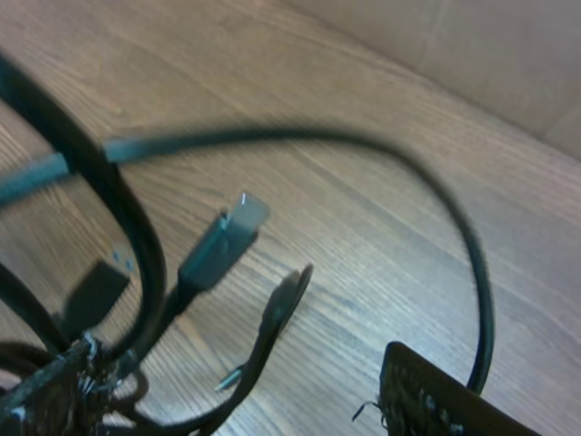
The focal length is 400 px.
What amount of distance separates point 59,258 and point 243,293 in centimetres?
21.5

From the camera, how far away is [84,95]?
49.7 cm

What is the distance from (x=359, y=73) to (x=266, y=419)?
0.39 metres

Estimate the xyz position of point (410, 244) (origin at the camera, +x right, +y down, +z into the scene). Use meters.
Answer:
(0.117, 0.026, 0.402)

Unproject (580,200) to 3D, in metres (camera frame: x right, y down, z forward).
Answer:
(0.277, -0.017, 0.408)

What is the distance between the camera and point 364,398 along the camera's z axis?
35.5 cm

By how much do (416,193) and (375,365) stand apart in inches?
6.92

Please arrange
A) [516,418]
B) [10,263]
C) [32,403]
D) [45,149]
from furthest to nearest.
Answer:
[45,149] → [10,263] → [516,418] → [32,403]

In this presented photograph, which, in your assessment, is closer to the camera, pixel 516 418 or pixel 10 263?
pixel 516 418

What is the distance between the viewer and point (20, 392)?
2.39 inches

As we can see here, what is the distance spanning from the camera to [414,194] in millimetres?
420

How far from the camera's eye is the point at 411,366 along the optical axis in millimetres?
83

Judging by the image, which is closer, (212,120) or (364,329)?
(364,329)

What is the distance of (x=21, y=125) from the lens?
489mm

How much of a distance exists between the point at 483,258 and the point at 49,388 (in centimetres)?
39.8

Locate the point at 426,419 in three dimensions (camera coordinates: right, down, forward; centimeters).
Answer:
(2.5, 3.8, 7.6)

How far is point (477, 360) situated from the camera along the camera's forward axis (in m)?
0.36

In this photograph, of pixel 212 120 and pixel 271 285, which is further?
pixel 212 120

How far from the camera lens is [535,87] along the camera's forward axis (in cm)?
39.3

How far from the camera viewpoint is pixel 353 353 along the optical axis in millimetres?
369

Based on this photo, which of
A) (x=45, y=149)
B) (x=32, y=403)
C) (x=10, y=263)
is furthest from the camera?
(x=45, y=149)

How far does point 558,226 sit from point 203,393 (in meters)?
0.37

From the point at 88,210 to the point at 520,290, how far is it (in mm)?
452
